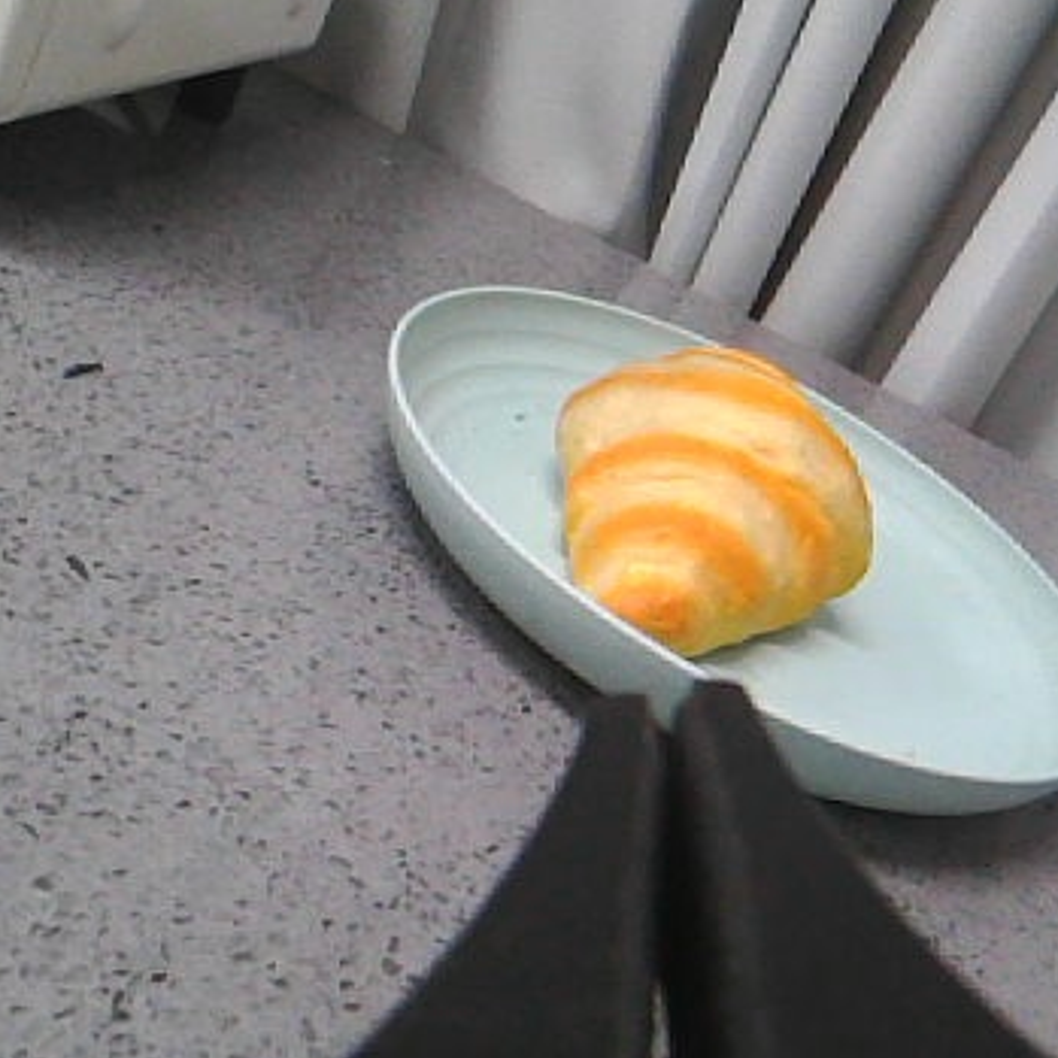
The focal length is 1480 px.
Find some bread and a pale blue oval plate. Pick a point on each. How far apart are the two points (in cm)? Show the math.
Bread: at (713, 498), depth ~ 33.8 cm
Pale blue oval plate: at (974, 671), depth ~ 40.6 cm
Difference across the image ~ 8.9 cm
Depth difference = 40.6 - 33.8 = 6.8 cm
Total distance = sqrt(difference across the image**2 + depth difference**2) = sqrt(8.9**2 + 6.8**2) = 11.2 cm
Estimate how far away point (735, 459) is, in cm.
34.8
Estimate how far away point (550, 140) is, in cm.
64.1
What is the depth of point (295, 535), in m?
0.314
